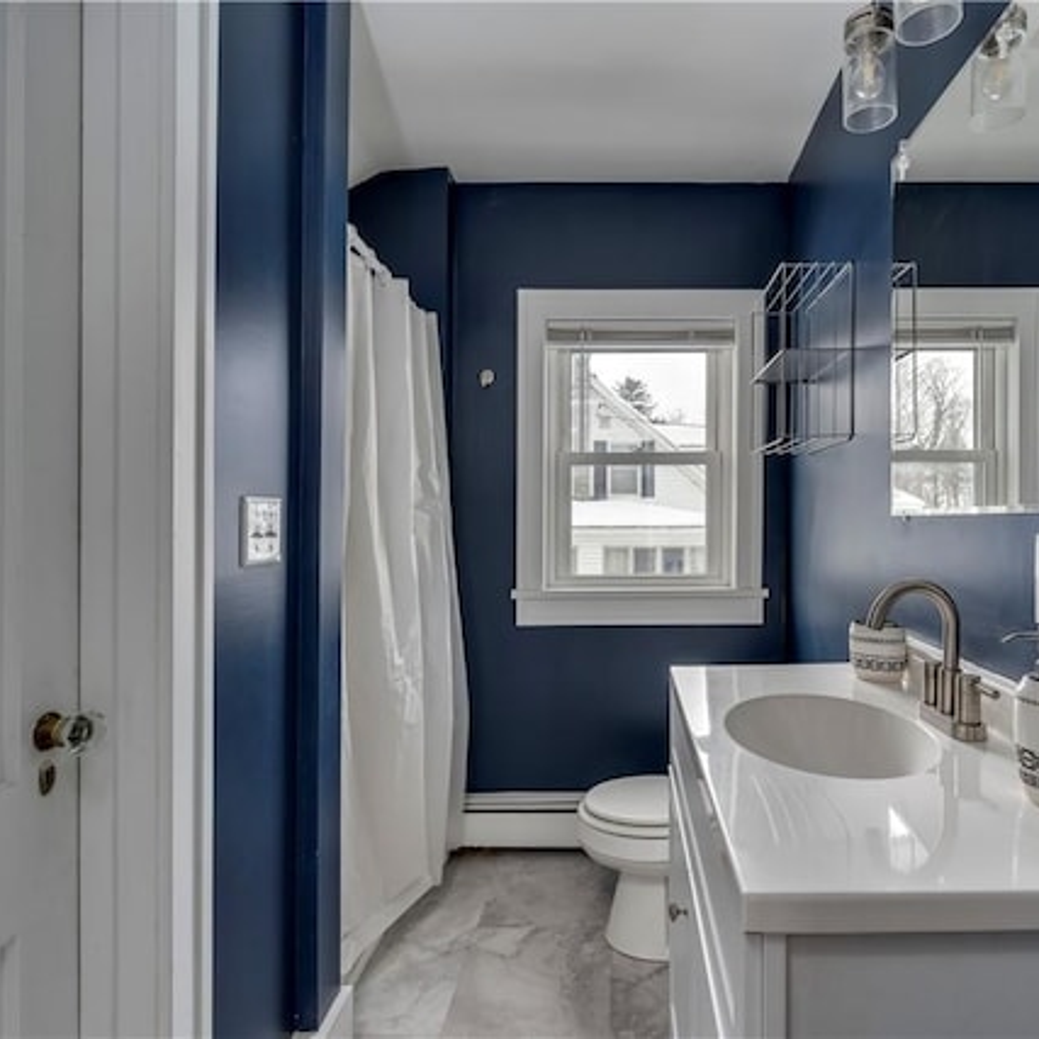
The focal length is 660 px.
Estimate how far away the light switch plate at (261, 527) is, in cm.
108.3
